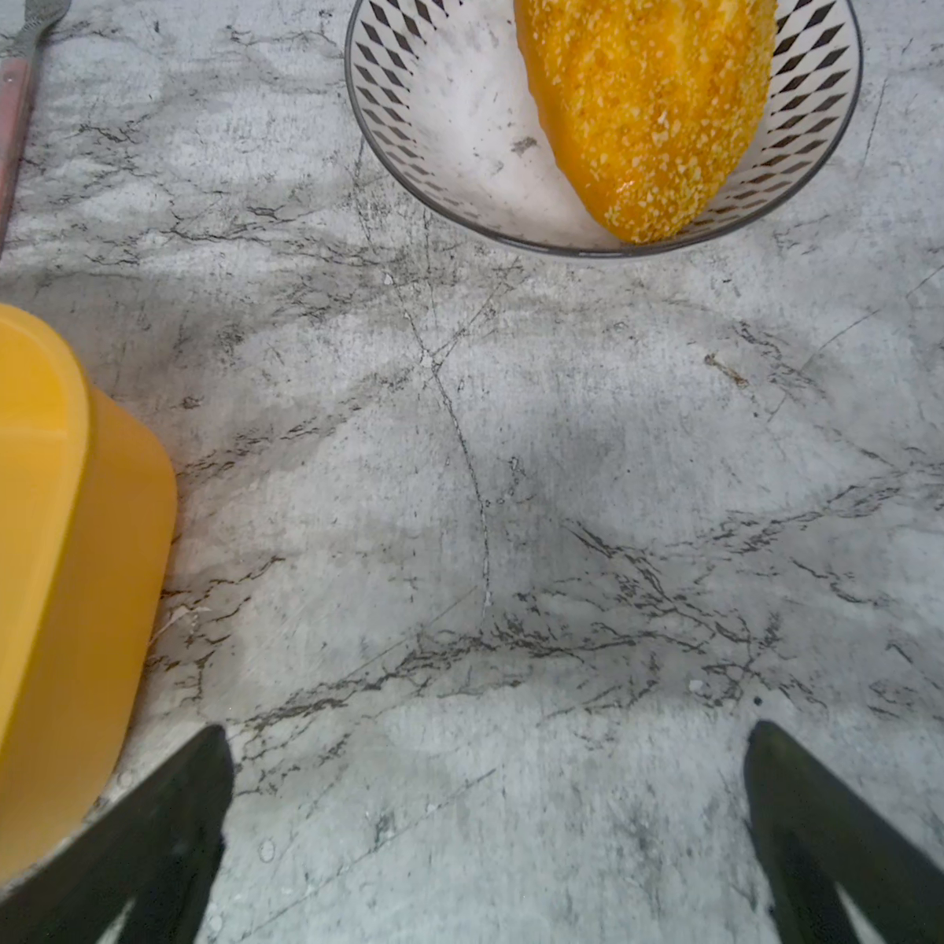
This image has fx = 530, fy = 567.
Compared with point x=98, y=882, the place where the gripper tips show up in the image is higher.
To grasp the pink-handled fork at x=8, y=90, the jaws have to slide left.
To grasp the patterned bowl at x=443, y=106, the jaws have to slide left.
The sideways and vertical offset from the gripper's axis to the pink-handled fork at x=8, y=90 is 25 cm to the left and 13 cm up.
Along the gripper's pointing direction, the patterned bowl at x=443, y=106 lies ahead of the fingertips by 23 cm.
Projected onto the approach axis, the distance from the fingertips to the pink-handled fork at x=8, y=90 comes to 26 cm.
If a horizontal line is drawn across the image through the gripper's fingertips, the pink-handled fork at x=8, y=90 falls above it.
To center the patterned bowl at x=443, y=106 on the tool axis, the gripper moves 2 cm to the left and 12 cm up.
